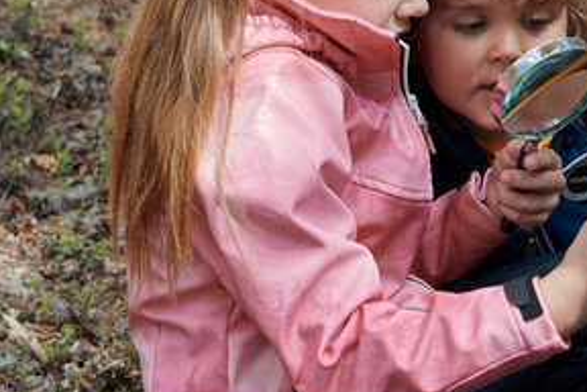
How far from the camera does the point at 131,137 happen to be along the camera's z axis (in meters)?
2.35

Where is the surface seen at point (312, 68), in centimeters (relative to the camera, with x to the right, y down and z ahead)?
(4, -27, 215)

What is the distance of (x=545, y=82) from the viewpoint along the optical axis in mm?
2272

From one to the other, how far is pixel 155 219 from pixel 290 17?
558mm

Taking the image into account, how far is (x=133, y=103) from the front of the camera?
93.1 inches

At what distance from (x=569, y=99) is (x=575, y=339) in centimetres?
77

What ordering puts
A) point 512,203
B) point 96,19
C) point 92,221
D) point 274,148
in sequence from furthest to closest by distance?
point 96,19, point 92,221, point 512,203, point 274,148

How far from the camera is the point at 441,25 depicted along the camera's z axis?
2724 mm

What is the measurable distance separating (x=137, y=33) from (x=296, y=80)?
0.49m

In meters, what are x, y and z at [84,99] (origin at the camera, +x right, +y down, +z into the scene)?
(-0.95, -0.44, 4.56)

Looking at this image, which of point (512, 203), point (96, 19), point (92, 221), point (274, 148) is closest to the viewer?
point (274, 148)

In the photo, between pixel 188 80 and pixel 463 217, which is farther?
pixel 463 217

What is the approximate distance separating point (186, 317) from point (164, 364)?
136 mm

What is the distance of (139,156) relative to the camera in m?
2.29

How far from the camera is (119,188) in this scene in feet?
8.14

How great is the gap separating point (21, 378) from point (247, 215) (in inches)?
59.9

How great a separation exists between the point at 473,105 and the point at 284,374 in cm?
98

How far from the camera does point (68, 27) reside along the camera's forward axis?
490cm

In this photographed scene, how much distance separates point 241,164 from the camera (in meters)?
1.98

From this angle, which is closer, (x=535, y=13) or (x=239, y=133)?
(x=239, y=133)

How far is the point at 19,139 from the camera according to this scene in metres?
4.31

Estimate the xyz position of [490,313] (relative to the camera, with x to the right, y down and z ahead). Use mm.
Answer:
(378, 225, 1992)

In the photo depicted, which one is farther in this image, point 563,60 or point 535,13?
point 535,13
